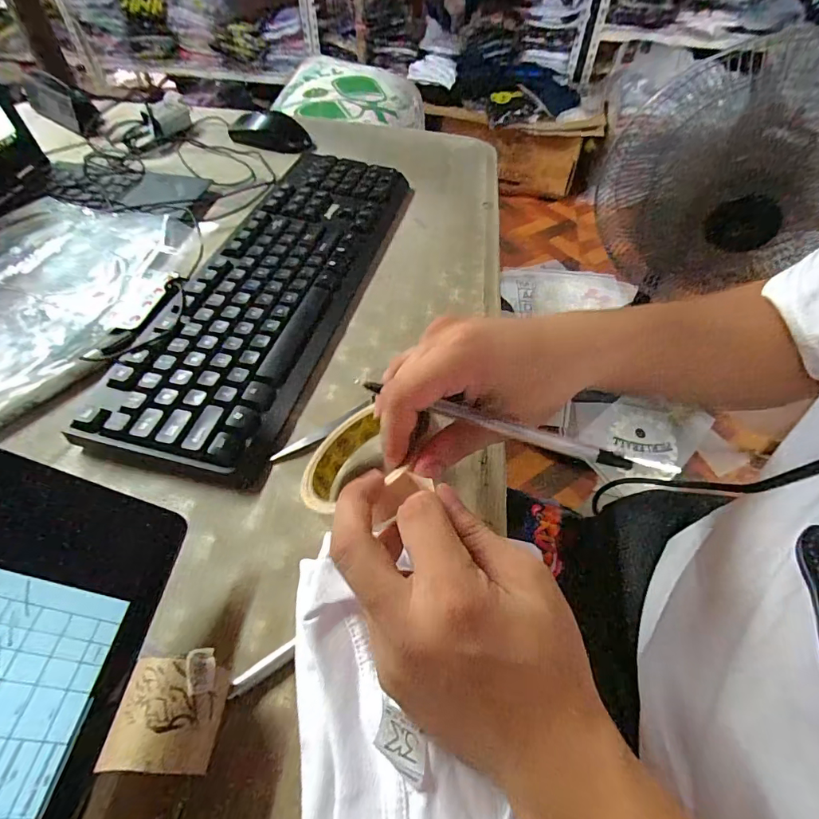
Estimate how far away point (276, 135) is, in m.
0.589
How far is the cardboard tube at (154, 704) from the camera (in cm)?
20.5
